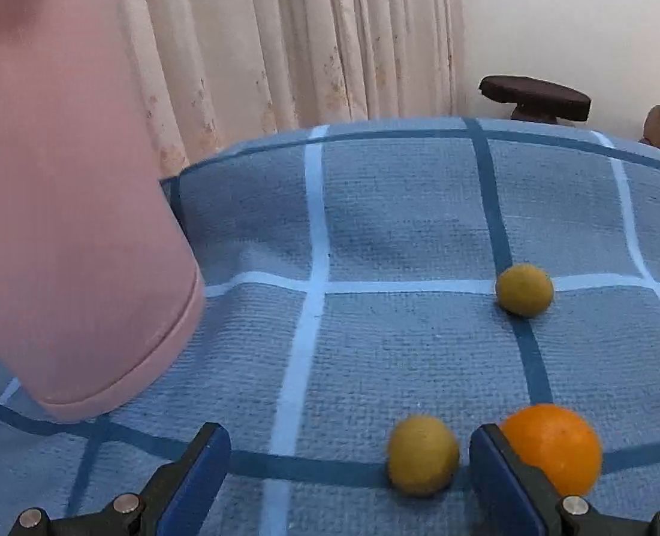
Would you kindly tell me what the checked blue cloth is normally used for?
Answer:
A cloth like that is normally used to cover and protect a surface such as a table.
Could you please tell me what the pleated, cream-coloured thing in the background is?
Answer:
A curtain
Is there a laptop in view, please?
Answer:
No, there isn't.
depth of the small yellow-green fruit at (422, 455)
Answer in mm. Number only.
Answer:
102
The point at (87, 82) is it farther from camera than the point at (329, 257)? Yes or no?
Answer:
No
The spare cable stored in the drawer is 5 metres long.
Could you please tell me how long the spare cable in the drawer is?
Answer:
The spare cable in the drawer is 5 metres long.
